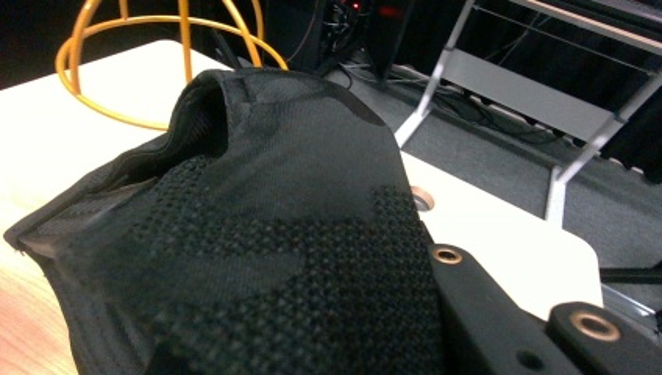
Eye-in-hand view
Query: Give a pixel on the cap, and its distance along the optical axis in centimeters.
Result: (258, 235), 6.7cm
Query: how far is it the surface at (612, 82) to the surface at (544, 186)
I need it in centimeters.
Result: 61.2
